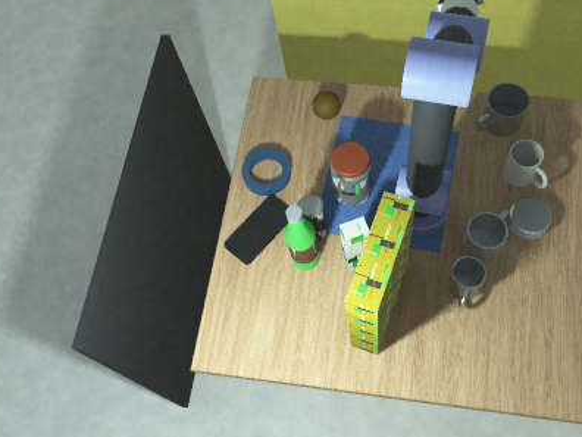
(1) What is the Euclidean distance between the point at column 484, row 227 and the mug at column 506, row 105? Give it in m. Return JSON.
Solution: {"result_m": 0.32}
(2) Along the viewing direction, how far away is the point at column 456, row 140? Give it in m. Return JSON.
Solution: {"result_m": 1.47}
(3) nearer the camera? the mug at column 506, row 105 or the box at column 353, row 242
Return JSON.
Solution: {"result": "box"}
(4) Find the real distance, not the image one, between the ball at column 327, row 105 and the box at column 353, row 242. Give it in m. Return JSON.
Solution: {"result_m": 0.39}
(5) Estimate the camera's range to the ball at column 327, row 105. Give it in m. Return JSON.
Solution: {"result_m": 1.48}
(6) The point at column 463, row 84 and the point at column 213, row 180: which is further from the camera? Return JSON.
Solution: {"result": "point at column 213, row 180"}
